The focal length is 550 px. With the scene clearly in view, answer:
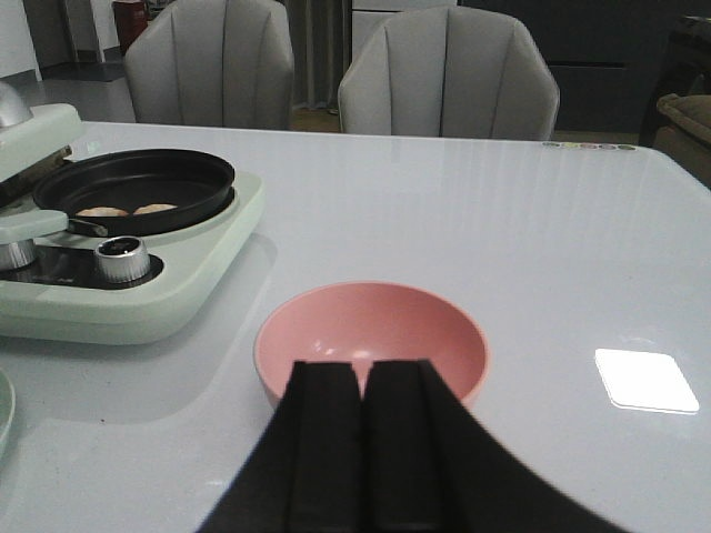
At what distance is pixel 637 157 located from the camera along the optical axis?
823mm

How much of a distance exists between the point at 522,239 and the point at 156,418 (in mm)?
398

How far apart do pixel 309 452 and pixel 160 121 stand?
1.66 m

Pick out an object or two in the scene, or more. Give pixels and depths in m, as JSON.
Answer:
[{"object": "black pan", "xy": [137, 189], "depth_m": 0.531}]

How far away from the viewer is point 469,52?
4.101ft

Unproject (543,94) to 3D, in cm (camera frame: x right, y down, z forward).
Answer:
(40.2, -33.3, 115.3)

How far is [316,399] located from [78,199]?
47.9cm

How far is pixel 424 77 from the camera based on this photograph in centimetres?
127.6

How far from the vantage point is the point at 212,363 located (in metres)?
0.39

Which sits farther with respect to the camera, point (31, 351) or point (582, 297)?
point (582, 297)

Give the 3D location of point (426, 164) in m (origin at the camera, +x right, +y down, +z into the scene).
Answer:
(0.106, -0.127, 0.780)

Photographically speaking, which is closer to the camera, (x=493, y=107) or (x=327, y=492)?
(x=327, y=492)

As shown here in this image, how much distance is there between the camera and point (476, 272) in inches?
20.26

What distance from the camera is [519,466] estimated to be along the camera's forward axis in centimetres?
7.7

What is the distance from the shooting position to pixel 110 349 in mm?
404

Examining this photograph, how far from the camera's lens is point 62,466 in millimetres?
313

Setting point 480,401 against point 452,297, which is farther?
point 452,297

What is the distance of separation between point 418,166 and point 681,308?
402 millimetres
